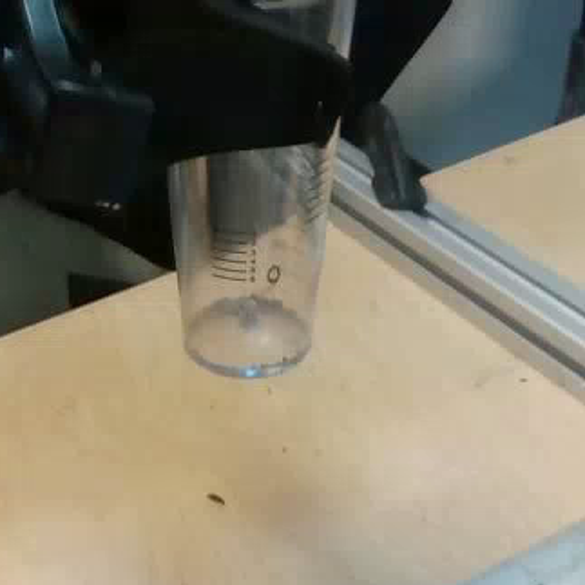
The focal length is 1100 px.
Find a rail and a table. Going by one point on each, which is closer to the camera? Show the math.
Rail: at (533, 308), depth ≈ 51.1 cm
Table: at (80, 544), depth ≈ 46.1 cm
Comparison: 46.1 < 51.1
Closer to the camera: table
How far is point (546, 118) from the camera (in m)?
1.312
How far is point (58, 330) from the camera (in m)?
0.567
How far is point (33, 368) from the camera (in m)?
0.546
